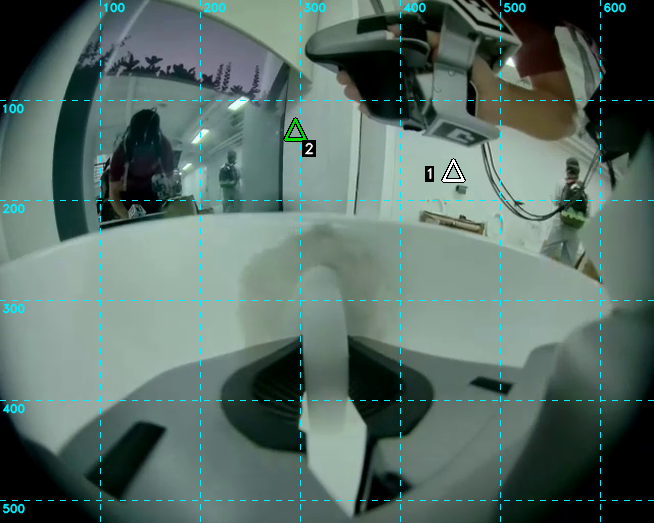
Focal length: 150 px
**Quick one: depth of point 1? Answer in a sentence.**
Its depth is about 1.81 metres.

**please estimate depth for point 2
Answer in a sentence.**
It's 0.58 metres away.

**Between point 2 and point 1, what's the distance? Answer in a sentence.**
It comes to 2.62 metres.

